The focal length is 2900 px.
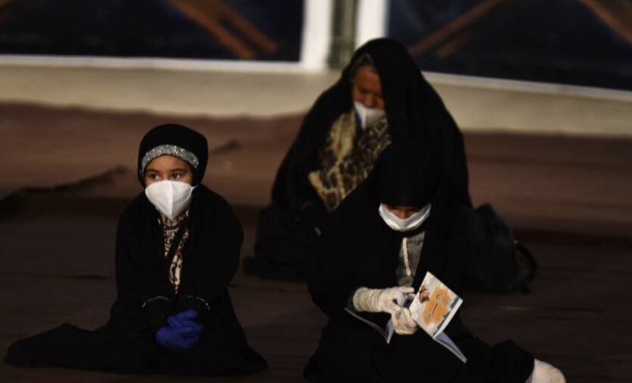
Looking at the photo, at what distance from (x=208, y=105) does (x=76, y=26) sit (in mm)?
2948

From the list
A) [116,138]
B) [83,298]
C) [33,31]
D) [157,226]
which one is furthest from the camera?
[33,31]

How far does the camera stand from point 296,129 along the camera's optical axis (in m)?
21.1

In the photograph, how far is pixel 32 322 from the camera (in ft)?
34.6

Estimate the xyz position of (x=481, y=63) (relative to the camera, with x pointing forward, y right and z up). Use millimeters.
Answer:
(24791, 1413, 1091)

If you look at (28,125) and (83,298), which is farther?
(28,125)

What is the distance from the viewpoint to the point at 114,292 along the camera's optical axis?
38.4ft

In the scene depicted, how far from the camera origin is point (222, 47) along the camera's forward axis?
25.4 meters

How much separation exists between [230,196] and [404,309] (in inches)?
302

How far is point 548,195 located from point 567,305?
549cm

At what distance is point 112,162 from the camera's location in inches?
705

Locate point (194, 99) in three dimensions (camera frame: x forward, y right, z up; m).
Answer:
(22.96, -0.96, 0.73)

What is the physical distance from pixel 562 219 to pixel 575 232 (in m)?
0.90

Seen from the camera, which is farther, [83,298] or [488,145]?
[488,145]

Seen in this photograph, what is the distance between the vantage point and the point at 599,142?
2143 cm

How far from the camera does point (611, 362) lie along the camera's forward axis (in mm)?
10038

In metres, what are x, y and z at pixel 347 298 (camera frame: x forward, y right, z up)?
(8.95, 0.10, -0.33)

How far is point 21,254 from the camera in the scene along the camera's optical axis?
42.9ft

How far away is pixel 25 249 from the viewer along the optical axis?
13.3 metres

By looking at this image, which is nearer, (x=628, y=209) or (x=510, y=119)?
(x=628, y=209)

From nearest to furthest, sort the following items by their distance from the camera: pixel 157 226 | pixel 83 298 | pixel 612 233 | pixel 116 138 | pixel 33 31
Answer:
pixel 157 226 → pixel 83 298 → pixel 612 233 → pixel 116 138 → pixel 33 31

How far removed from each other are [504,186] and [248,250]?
13.7ft

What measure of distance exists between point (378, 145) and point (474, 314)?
1.13 m
